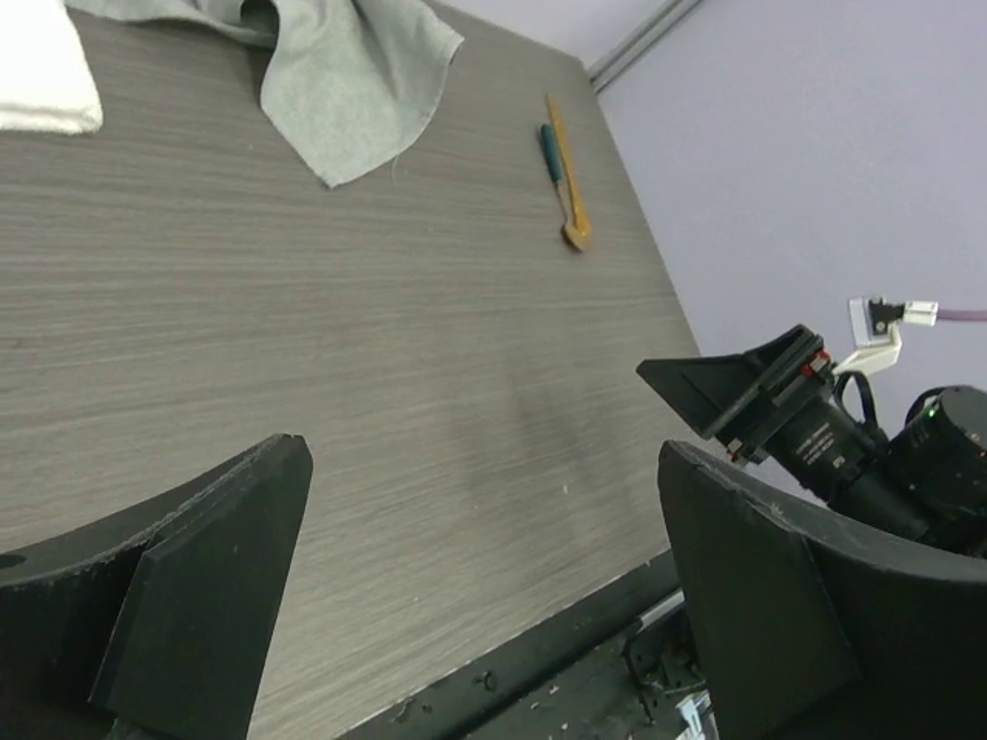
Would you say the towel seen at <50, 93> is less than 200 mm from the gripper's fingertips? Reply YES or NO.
NO
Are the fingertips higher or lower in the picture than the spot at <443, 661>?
higher
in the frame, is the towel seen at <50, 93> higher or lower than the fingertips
higher
